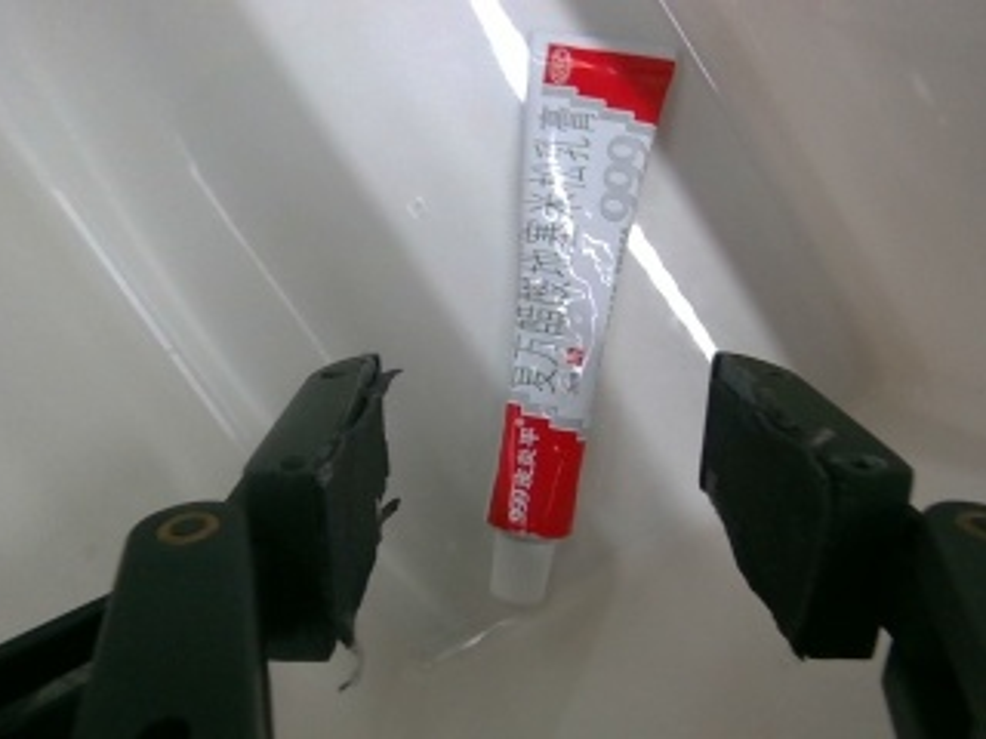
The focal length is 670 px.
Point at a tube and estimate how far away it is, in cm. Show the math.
Position in the image: (574, 300)
Edges: (550, 574), (603, 44)
Span in the image = √((603 - 550)² + (574 - 44)²) = 533 px
Real span ≈ 13.4 cm
Depth = focal length × real span / span in the image = 670 × 13.4 / 533 = 16.8 cm
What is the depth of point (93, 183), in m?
0.169
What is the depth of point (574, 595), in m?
0.183
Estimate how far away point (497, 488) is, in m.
0.175
